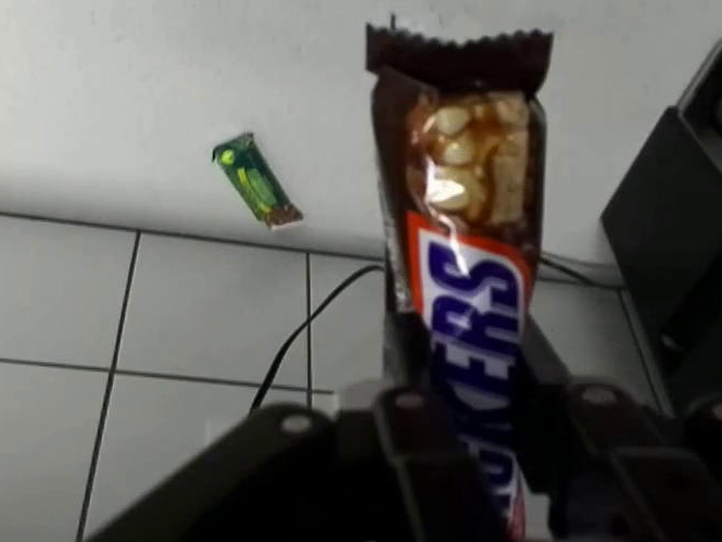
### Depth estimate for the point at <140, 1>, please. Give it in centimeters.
About 71.3 cm

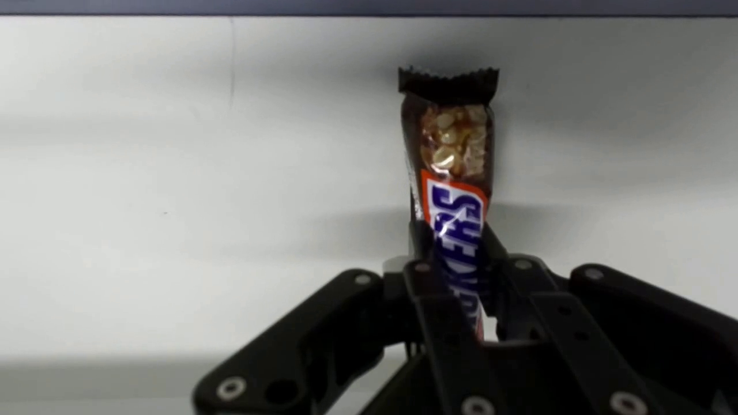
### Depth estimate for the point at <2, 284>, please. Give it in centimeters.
About 23.3 cm

